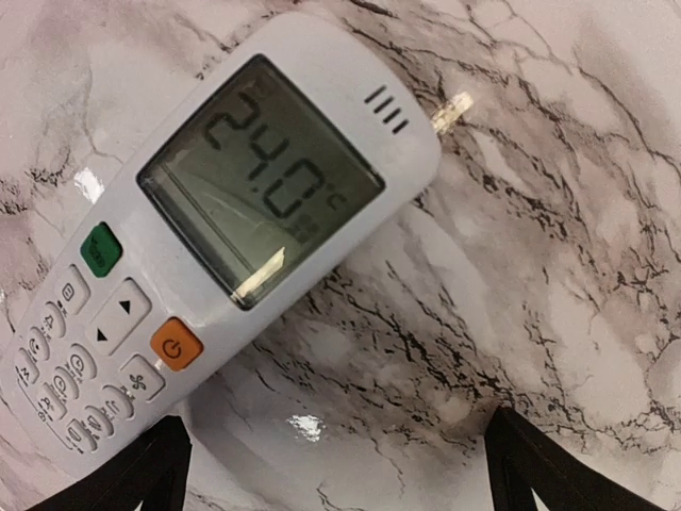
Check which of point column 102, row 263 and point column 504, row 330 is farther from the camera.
point column 504, row 330
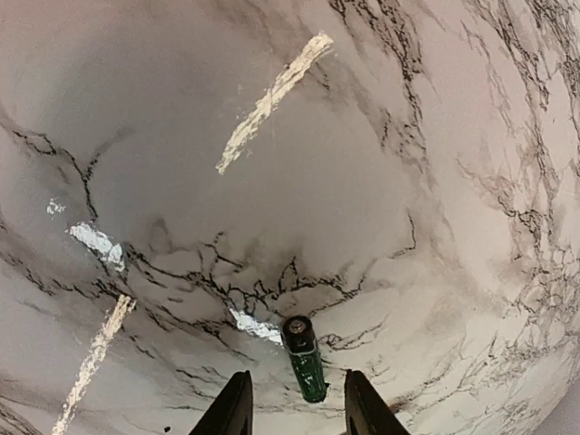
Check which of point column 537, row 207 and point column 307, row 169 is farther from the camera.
point column 537, row 207
